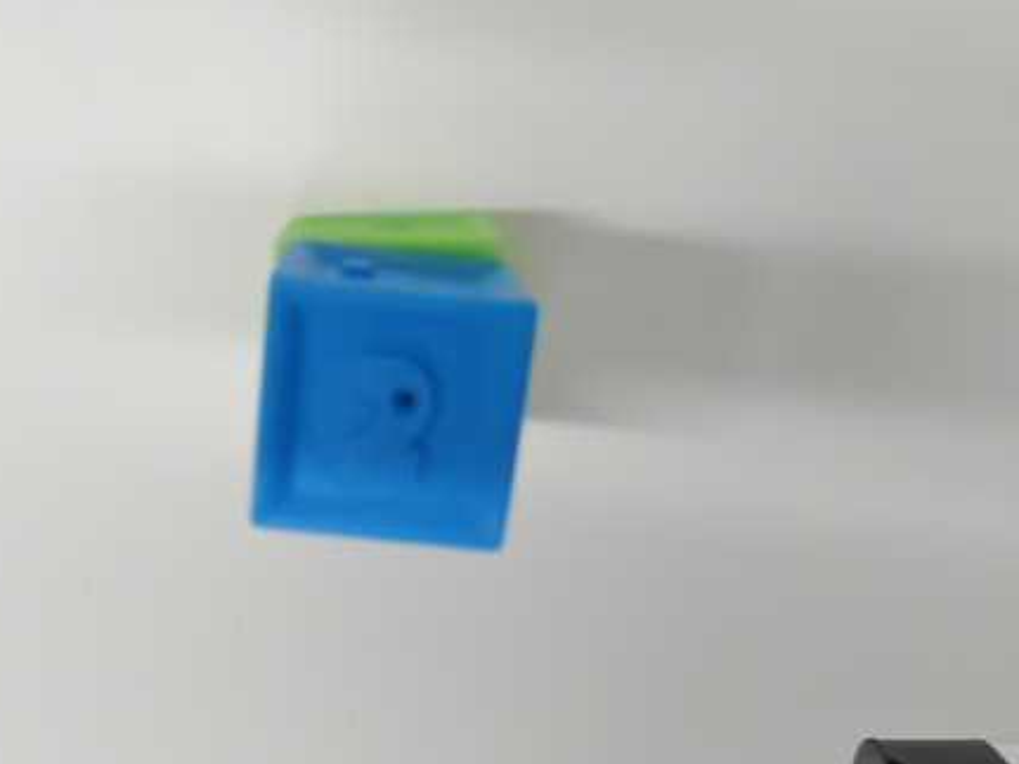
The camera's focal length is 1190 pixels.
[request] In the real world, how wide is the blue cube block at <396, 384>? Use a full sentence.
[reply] For the blue cube block at <396, 384>, the width is 52 mm.
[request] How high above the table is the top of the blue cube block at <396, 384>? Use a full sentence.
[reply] Measured up from the table, the highest point of the blue cube block at <396, 384> is at 105 mm.
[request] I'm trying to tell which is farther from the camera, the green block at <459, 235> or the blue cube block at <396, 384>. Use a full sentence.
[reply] In terms of distance to the camera, between the green block at <459, 235> and the blue cube block at <396, 384> the larger belongs to the green block.
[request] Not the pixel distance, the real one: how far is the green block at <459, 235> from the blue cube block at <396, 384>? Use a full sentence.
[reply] Between the green block at <459, 235> and the blue cube block at <396, 384>, the distance is 67 mm.
